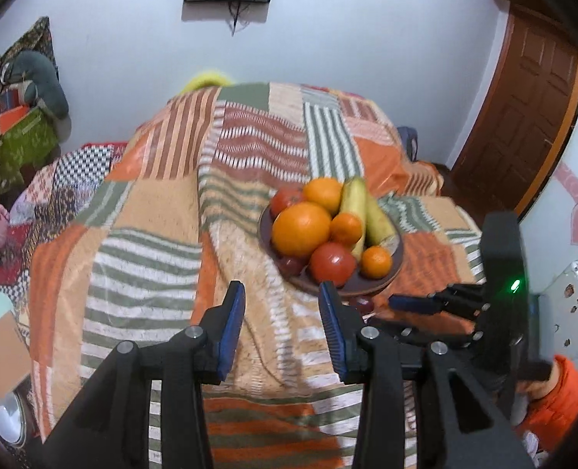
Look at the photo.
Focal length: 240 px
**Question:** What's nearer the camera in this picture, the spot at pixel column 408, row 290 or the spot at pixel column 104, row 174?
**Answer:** the spot at pixel column 408, row 290

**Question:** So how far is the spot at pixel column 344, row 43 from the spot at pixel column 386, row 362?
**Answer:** 142.6 centimeters

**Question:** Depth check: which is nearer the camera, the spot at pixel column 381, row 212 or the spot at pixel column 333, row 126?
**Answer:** the spot at pixel column 381, row 212

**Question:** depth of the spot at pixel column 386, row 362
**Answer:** 6.2 centimeters

